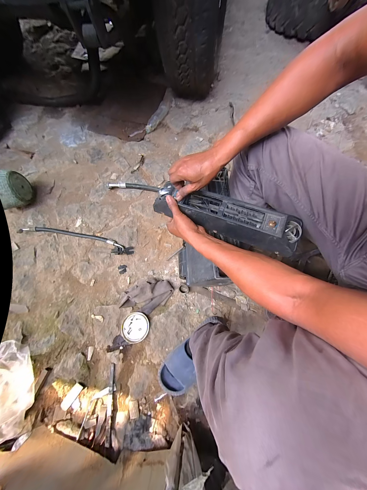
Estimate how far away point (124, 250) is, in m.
0.737
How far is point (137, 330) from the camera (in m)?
0.628
